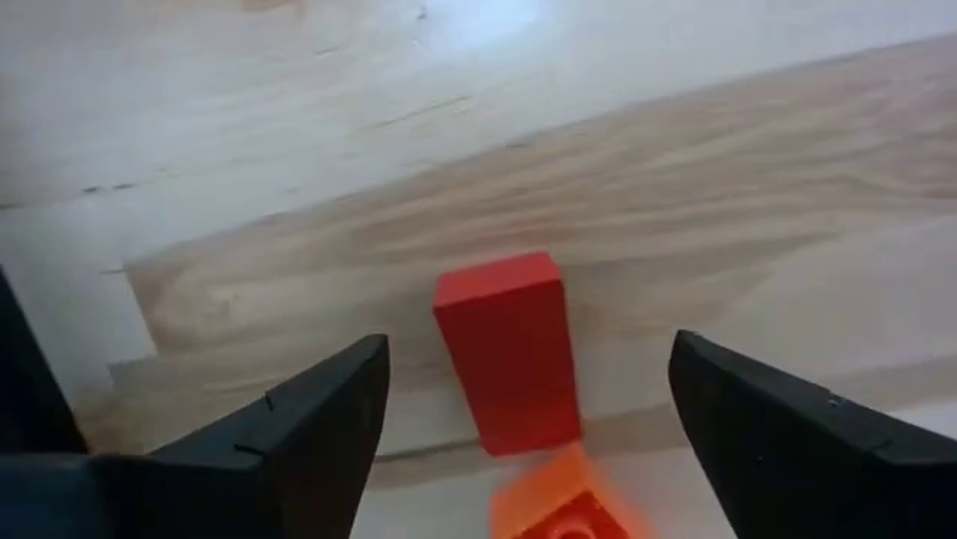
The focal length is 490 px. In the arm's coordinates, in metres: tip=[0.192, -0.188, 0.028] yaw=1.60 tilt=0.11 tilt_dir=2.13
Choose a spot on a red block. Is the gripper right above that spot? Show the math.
Red block: at (509, 367)
Going straight down, the gripper lands at: (517, 332)
Error right in the picture ≈ -0.001 m
Error up in the picture ≈ -0.012 m
Picture right, in the arm's axes = (cos(yaw), sin(yaw)) = (cos(1.60), sin(1.60)) = (-0.029, 1.000)
Picture up, in the arm's axes = (-sin(yaw), cos(yaw)) = (-1.000, -0.029)
Move = error right × picture right + error up × picture up = -0.001 × (-0.029, 1.000) + (-0.012) × (-1.000, -0.029) = (0.012, -0.001) m
New position = tip + move = (0.192, -0.188) + (0.012, -0.001) = (0.204, -0.189) m
Distance to move = √(0.012² + (-0.001)²) = 0.012 m
Lined up (within 0.02 m)? 0.012 < 0.02, so yes
